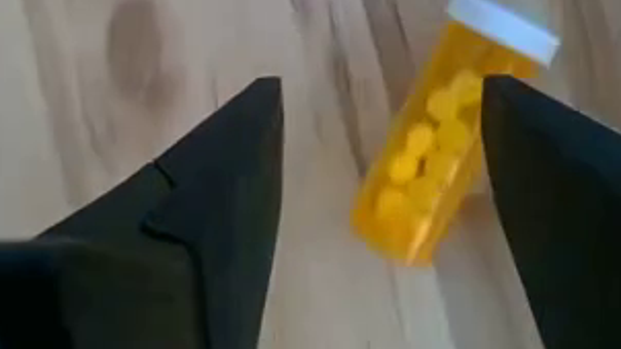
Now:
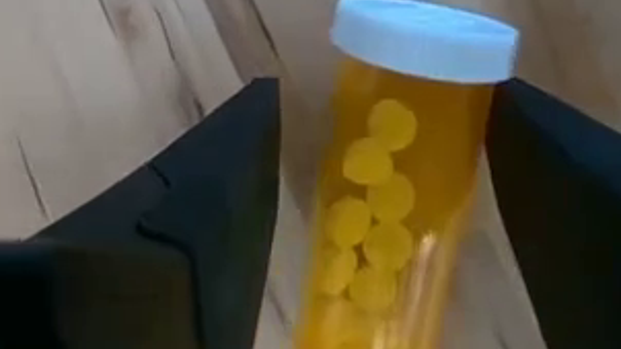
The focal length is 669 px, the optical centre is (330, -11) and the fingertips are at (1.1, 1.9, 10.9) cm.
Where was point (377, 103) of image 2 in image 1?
[460, 70]
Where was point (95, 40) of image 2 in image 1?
[280, 14]
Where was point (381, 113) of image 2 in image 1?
[461, 77]
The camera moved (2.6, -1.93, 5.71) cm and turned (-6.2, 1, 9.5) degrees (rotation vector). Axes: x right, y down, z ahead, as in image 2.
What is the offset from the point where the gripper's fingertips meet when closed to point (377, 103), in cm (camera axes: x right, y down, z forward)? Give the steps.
In image 1: (460, 70)
Lens distortion: small
Corrected for the turn = (460, 70) rotated by (6.2, -1, -9.5) degrees = (453, -24)
Disparity in y = -24 - 103 = -127 px
Pixels from centre = -24 - (-11) = -13 px
Depth = (focal length · move down - pixels from centre · move ahead) / disparity = (669 · (-1.93) - (-13) · 5.71) / (-127) = (-1291.17 - (-74.23)) / (-127) = -1216.94 / (-127) = 9.6 cm
Right of the camera = (x - centre x) · depth / focal length = (377 - 330) · 9.6 / 669 = 0.7 cm
Down from the camera = (y - centre y) · depth / focal length = (103 - (-11)) · 9.6 / 669 = 1.6 cm
Offset = (right, down, depth) - fingertips = (0.7, 1.6, 9.6) - (1.1, 1.9, 10.9) = (-0.4, -0.3, -1.3) cm
Is that point where the fingertips would close? yes
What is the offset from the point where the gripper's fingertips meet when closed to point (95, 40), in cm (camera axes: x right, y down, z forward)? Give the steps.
In image 1: (280, 14)
Lens distortion: small
Corrected for the turn = (280, 14) rotated by (6.2, -1, -9.5) degrees = (267, -49)
Disparity in x = 267 - 95 = 172 px
Pixels from centre = 267 - 330 = -63 px
Depth = (focal length · move right - pixels from centre · move ahead) / disparity = (669 · 2.6 - (-63) · 5.71) / 172 = (1739.4 - (-359.73)) / 172 = 2099.13 / 172 = 12.2 cm
Right of the camera = (x - centre x) · depth / focal length = (95 - 330) · 12.2 / 669 = -4.3 cm
Down from the camera = (y - centre y) · depth / focal length = (40 - (-11)) · 12.2 / 669 = 0.9 cm
Offset = (right, down, depth) - fingertips = (-4.3, 0.9, 12.2) - (1.1, 1.9, 10.9) = (-5.4, -1.0, 1.3) cm
Is that point where the fingertips would close? no
